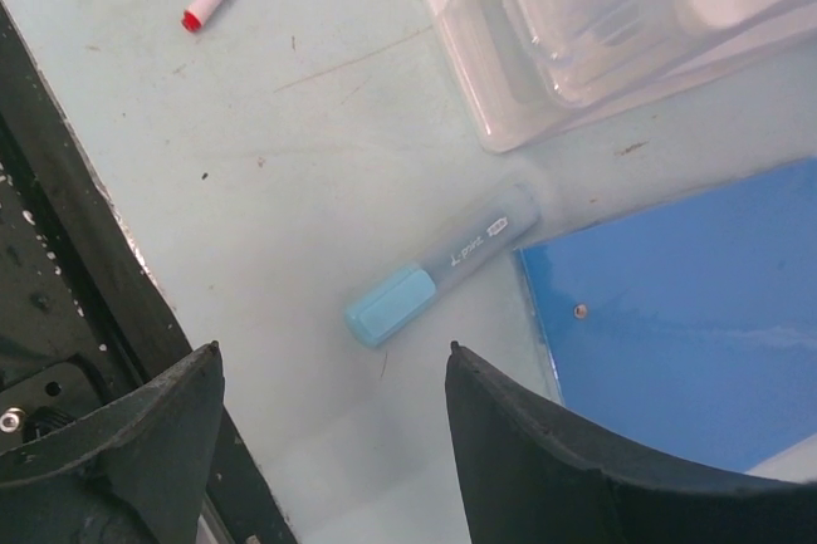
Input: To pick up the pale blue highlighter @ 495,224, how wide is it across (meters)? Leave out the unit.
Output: 0.022
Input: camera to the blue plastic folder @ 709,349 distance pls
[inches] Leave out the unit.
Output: 11.9
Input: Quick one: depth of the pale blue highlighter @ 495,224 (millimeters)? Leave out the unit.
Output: 278
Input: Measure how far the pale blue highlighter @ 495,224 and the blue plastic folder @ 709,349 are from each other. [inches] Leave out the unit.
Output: 5.7
